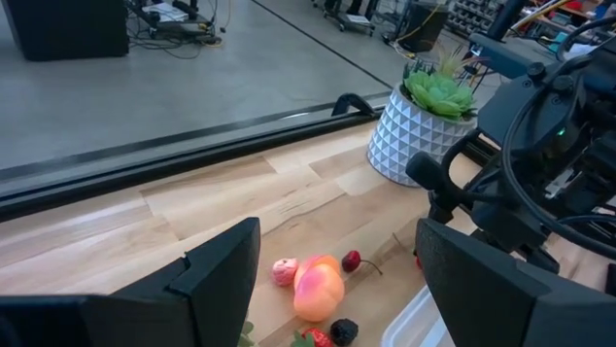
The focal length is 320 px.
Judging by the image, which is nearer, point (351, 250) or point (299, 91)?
point (351, 250)

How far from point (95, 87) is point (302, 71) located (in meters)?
1.75

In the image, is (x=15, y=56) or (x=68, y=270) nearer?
(x=68, y=270)

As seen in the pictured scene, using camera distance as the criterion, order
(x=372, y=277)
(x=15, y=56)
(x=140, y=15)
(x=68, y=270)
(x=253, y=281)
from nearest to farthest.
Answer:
(x=253, y=281), (x=68, y=270), (x=372, y=277), (x=15, y=56), (x=140, y=15)

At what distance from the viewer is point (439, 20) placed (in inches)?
159.28

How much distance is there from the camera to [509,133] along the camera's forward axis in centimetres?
24.3

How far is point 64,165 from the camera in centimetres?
153.1

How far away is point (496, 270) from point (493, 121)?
0.766ft

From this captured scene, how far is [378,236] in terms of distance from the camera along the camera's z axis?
1.395ft

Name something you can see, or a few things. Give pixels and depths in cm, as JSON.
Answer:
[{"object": "pink-orange round fruit", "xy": [320, 288], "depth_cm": 30.1}]

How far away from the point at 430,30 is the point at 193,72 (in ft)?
10.43

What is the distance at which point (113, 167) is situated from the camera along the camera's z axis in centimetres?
37.6

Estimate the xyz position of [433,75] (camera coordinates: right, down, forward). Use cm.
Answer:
(20.5, -16.0, 51.1)

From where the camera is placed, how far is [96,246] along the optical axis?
315 millimetres

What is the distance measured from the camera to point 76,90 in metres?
2.00

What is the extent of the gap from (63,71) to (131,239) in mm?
2444

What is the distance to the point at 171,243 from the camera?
336 mm

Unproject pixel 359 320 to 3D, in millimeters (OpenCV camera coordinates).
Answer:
(54, 153, 325)
